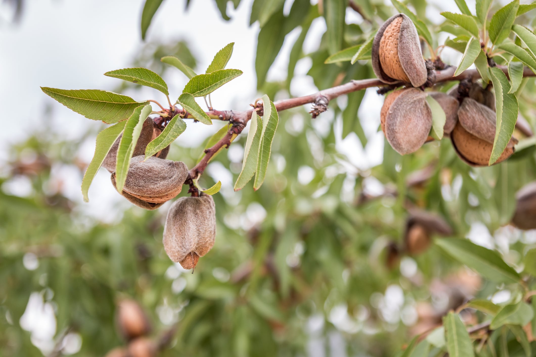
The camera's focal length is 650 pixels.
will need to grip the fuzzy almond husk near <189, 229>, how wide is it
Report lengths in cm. 2.7 cm.
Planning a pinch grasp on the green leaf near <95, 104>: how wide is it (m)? 0.015 m.
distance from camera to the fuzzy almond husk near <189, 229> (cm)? 34.2 cm.
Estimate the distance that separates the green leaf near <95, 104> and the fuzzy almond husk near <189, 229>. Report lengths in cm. 8.3 cm.
